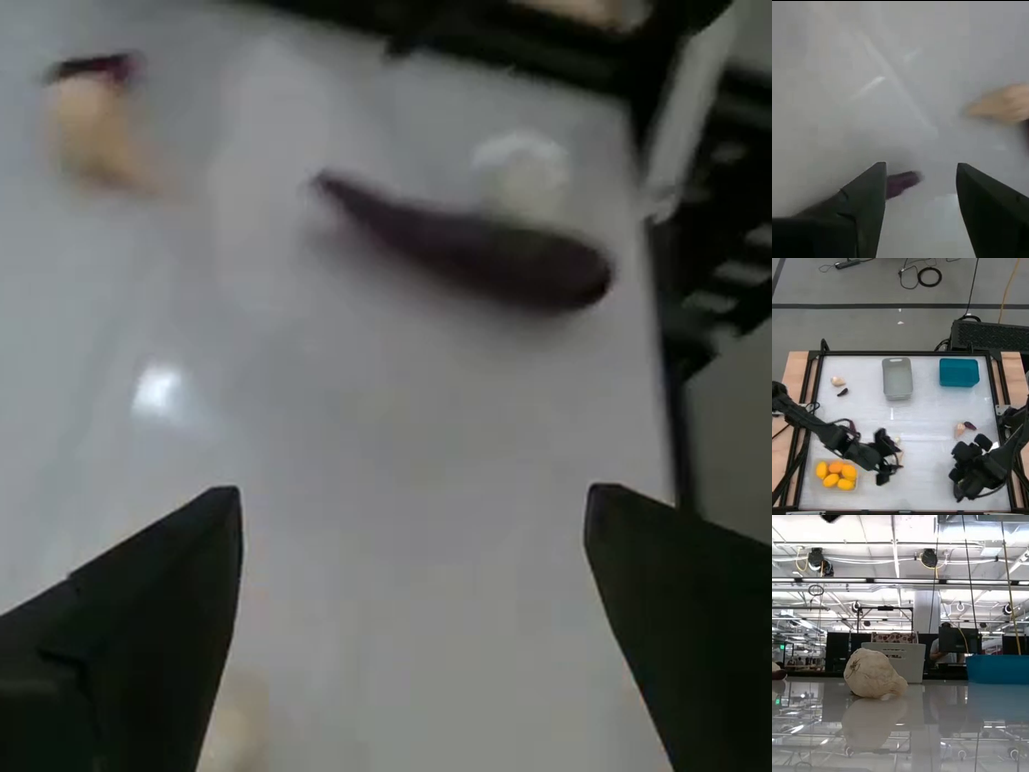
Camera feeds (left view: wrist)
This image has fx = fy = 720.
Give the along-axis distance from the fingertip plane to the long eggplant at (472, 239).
276 millimeters

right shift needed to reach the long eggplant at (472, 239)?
yes

